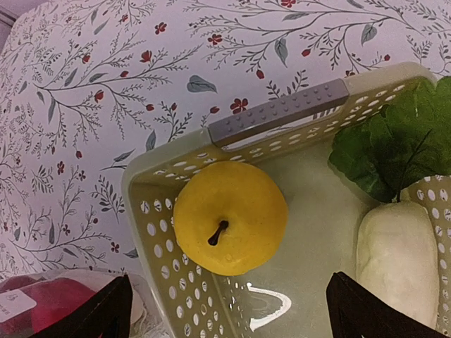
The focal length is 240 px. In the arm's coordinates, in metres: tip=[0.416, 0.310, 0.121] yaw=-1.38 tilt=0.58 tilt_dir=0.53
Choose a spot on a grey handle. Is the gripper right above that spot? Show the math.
Grey handle: at (276, 113)
Going straight down, the gripper lands at: (244, 264)
Error right in the picture ~ 0.021 m
Error up in the picture ~ 0.083 m
Picture right, in the arm's axes = (cos(yaw), sin(yaw)) = (cos(-1.38), sin(-1.38)) = (0.190, -0.982)
Picture up, in the arm's axes = (-sin(yaw), cos(yaw)) = (0.982, 0.190)
Move = error right * picture right + error up * picture up = 0.021 * (0.190, -0.982) + 0.083 * (0.982, 0.190) = (0.085, -0.005) m
Target = tip + move = (0.416, 0.310) + (0.085, -0.005) = (0.501, 0.305) m
Length of the move = sqrt(0.085**2 + (-0.005)**2) = 0.085 m
Lined up (within 0.02 m)? 0.085 >= 0.02, so no
